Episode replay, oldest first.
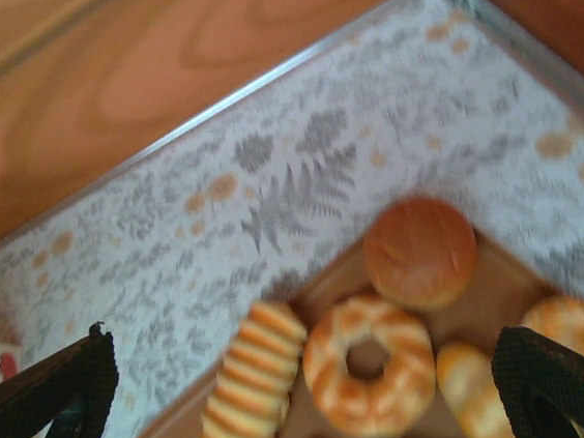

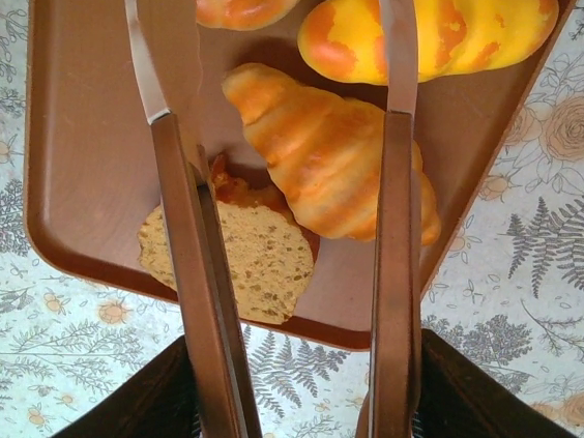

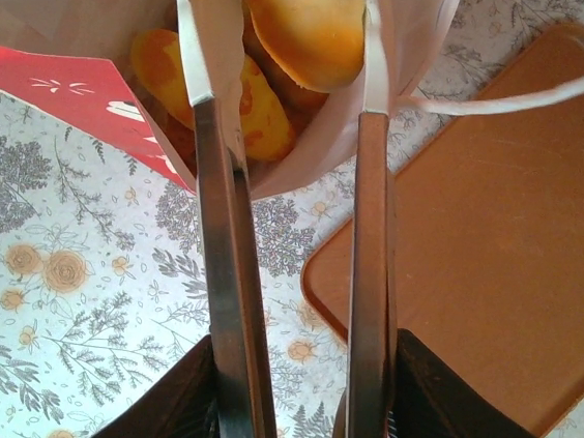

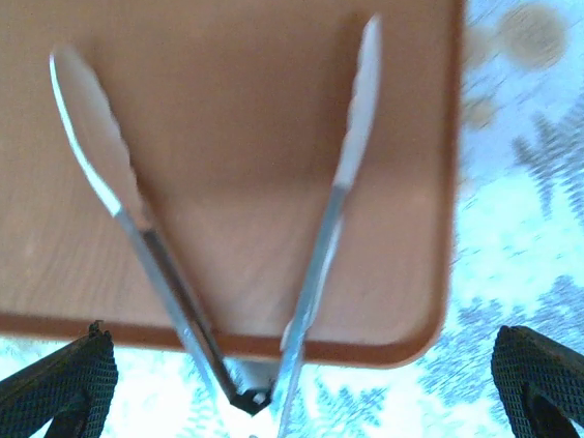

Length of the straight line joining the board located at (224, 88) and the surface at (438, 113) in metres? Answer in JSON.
{"result_m": 0.119}

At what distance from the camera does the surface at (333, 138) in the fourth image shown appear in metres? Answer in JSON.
{"result_m": 0.221}

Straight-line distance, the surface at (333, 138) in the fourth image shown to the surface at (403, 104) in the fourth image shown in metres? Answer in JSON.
{"result_m": 0.044}

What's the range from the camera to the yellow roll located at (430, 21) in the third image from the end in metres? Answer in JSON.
{"result_m": 0.179}

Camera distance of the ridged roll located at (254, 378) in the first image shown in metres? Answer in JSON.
{"result_m": 0.316}

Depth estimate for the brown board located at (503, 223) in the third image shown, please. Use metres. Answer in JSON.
{"result_m": 0.381}

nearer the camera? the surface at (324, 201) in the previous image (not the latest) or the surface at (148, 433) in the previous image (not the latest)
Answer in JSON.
{"result": "surface at (148, 433) in the previous image (not the latest)"}

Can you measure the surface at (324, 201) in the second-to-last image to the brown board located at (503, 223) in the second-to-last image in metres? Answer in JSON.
{"result_m": 0.173}

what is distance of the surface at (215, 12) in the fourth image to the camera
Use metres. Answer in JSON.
{"result_m": 0.225}

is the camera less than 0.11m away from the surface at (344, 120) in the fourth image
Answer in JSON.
{"result": false}

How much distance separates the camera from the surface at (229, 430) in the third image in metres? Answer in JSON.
{"result_m": 0.075}

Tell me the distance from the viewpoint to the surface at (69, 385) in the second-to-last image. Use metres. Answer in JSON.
{"result_m": 0.375}

